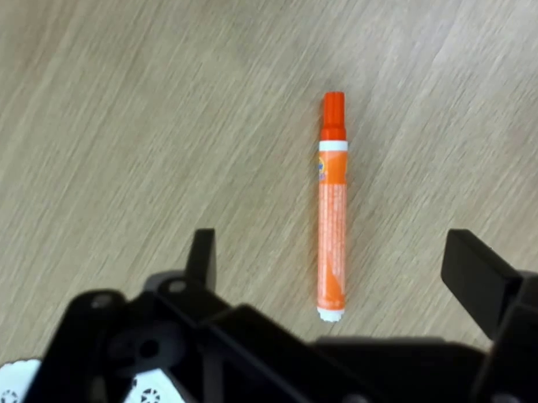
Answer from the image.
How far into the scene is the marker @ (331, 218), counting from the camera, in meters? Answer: Somewhere near 0.238 m.
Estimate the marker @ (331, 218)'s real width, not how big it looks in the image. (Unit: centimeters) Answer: 1.6 cm wide.
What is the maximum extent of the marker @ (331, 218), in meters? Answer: Best guess, 0.131 m.
